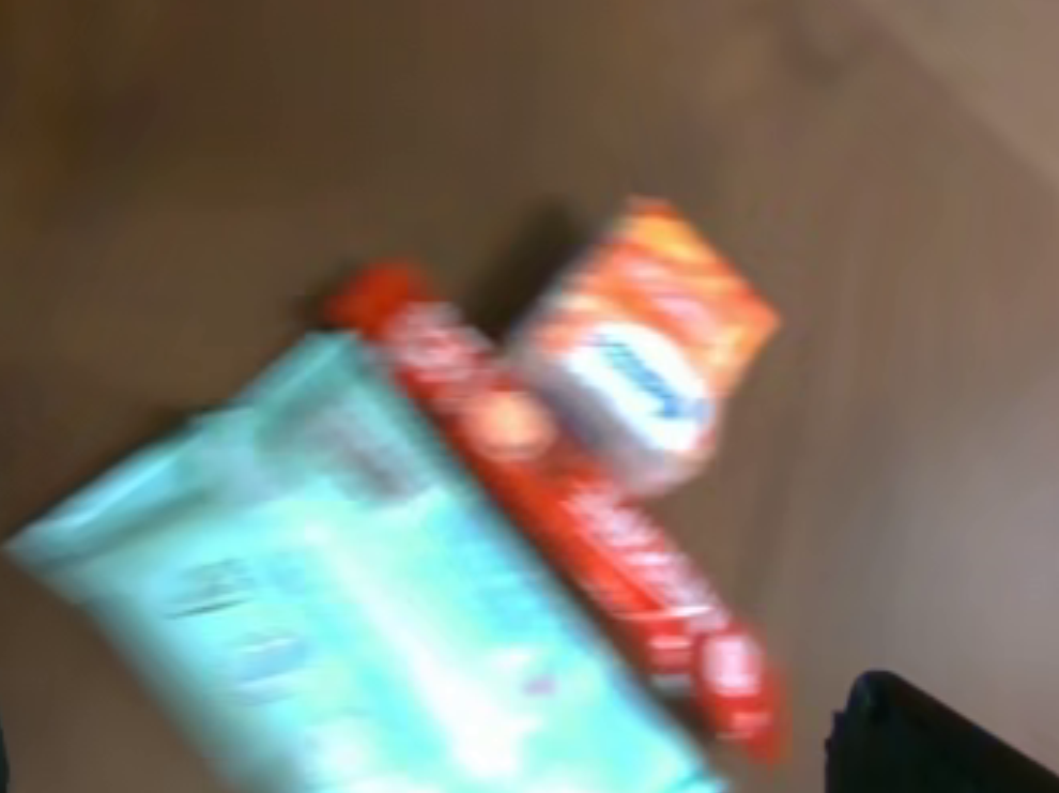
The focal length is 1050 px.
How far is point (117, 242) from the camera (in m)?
0.234
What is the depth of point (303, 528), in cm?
20.7
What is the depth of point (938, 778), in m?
0.077
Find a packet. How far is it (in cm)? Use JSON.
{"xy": [604, 540], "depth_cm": 25.8}
